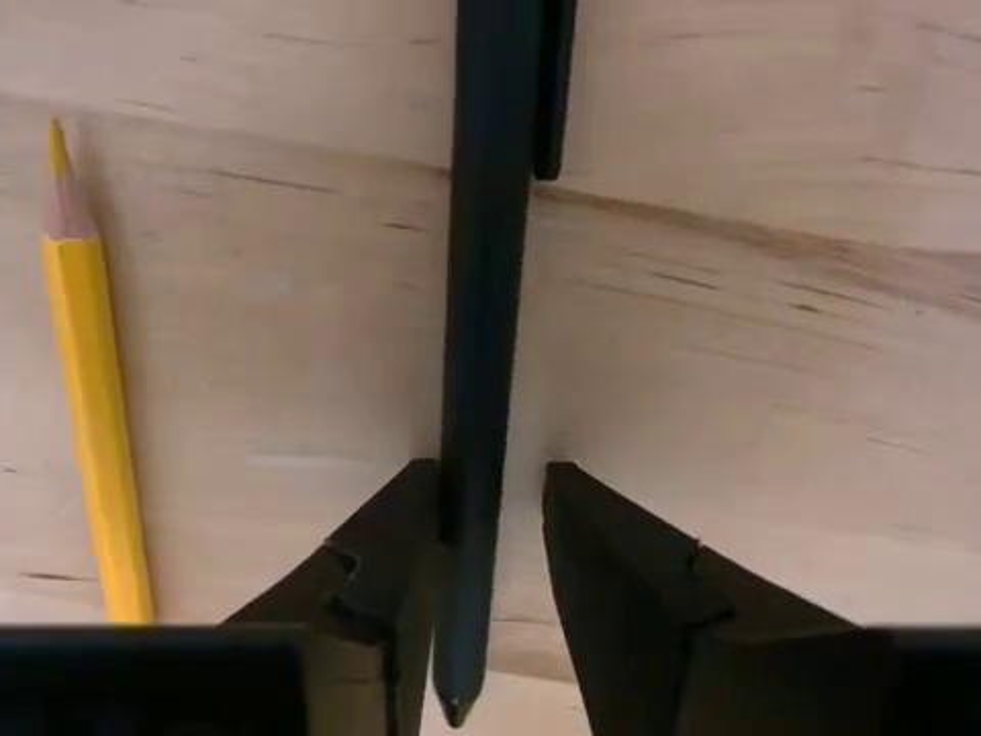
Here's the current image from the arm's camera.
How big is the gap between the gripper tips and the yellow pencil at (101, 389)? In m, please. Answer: About 0.062 m straight-line.
